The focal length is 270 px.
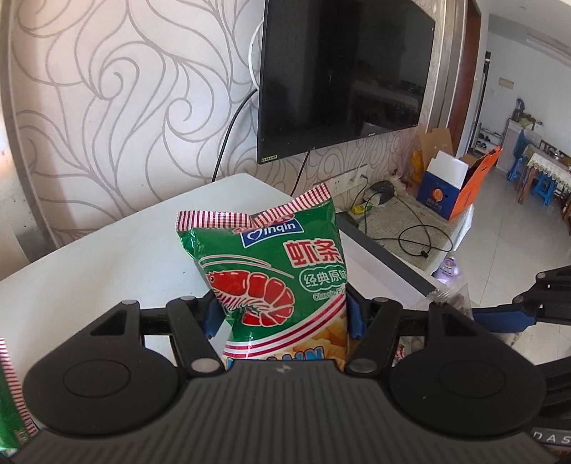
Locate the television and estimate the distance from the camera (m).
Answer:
[343, 75], 0.588 m

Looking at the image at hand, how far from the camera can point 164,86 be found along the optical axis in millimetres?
404

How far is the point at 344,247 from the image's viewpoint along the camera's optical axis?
325 millimetres

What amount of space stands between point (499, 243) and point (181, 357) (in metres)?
2.65

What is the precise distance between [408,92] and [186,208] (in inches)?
37.38

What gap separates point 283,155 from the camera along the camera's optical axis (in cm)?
59.4

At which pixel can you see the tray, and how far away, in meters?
[385,268], 0.279 meters

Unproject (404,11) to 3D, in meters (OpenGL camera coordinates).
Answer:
(0.402, 0.713, -0.613)

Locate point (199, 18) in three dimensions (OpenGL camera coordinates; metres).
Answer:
(-0.160, 0.384, -0.369)

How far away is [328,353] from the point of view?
4.09 inches

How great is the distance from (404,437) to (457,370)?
0.088 ft

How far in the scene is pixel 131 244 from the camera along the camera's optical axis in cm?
31.3

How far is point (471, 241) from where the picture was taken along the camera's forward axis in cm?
184.6

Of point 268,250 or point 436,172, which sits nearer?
point 268,250

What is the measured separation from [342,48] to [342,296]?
63.1 centimetres

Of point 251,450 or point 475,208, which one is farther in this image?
point 475,208

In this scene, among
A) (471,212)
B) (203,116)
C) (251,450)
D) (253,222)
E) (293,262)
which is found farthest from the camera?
(471,212)

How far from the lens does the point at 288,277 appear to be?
11.7 centimetres

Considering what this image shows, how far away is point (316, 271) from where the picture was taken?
0.398ft

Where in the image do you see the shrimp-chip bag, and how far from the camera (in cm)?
[275, 282], 11.4 cm

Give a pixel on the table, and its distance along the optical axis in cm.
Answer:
(107, 257), 28.8 cm
